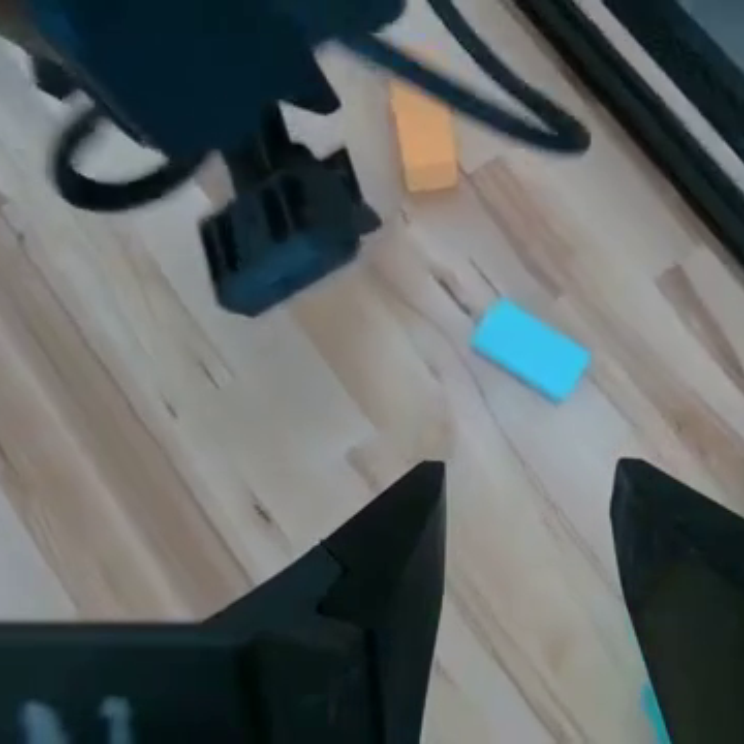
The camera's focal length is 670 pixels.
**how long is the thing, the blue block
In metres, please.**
about 0.061 m

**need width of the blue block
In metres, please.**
about 0.032 m

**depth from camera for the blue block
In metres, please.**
about 0.365 m

